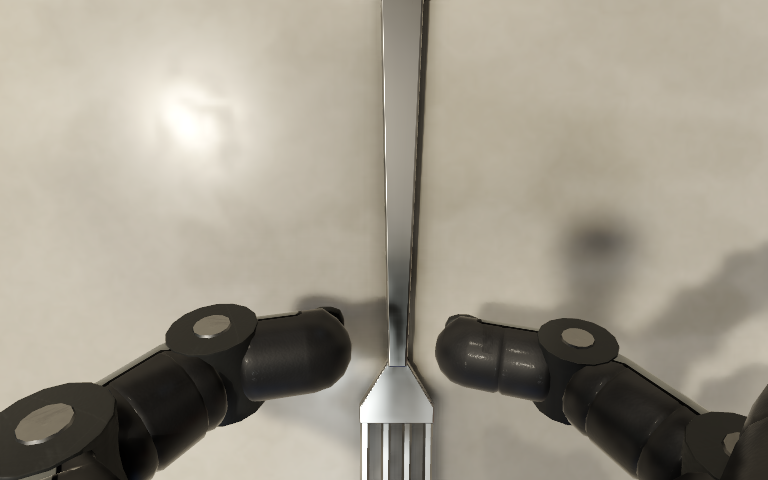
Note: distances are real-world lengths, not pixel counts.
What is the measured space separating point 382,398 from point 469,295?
43 mm

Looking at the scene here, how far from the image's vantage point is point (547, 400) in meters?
0.106

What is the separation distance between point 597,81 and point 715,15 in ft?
0.135

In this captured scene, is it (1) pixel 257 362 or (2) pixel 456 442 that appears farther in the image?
(2) pixel 456 442

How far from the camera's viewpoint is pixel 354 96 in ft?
0.518

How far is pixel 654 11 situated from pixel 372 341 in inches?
5.34

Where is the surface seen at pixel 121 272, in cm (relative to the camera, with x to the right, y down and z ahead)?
(-8.4, 1.0, 16.2)

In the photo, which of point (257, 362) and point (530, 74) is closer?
point (257, 362)

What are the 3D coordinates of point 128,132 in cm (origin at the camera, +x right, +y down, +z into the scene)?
(-7.9, -3.3, 15.8)

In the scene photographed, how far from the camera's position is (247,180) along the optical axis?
6.30 inches

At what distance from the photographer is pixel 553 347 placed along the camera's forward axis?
103mm

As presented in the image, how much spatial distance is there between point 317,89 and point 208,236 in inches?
2.27

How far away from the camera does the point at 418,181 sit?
0.528ft

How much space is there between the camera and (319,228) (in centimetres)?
16.2

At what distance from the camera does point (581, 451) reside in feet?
0.560

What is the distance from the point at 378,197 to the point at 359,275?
0.084 ft

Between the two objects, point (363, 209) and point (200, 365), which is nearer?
point (200, 365)

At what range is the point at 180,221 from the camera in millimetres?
161

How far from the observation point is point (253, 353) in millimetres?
107

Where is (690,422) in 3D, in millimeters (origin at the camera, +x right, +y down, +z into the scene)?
(50, 30, 83)

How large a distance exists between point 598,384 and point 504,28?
111 millimetres
